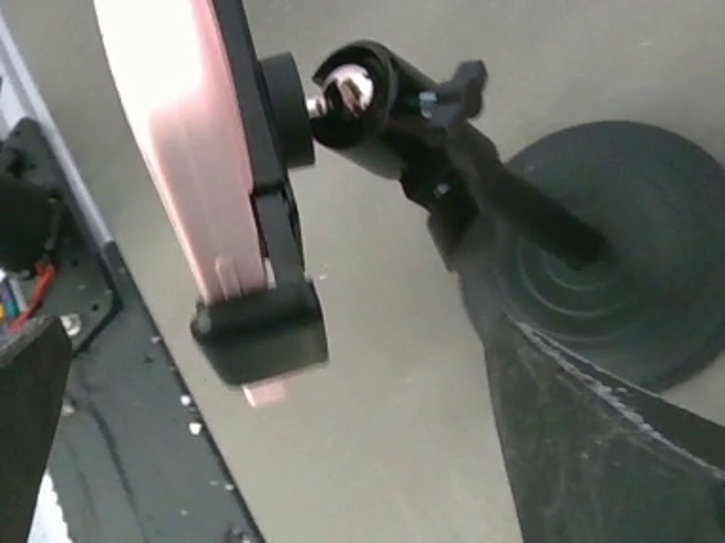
Give the depth of pixel (559, 82) relative to the camera. [centimeters]
=> 33.2 cm.
Give the depth of pixel (599, 148) relative to the camera. [centimeters]
=> 30.5 cm.
Give the depth of pixel (669, 35) relative to the camera. [centimeters]
=> 31.2 cm.
Give the depth of pixel (243, 350) relative to the camera. [centimeters]
=> 14.1 cm.
Give the depth of pixel (182, 6) relative to the camera. [centimeters]
=> 8.9 cm.
Give the depth of pixel (671, 366) relative to the camera. [centimeters]
=> 28.0 cm.
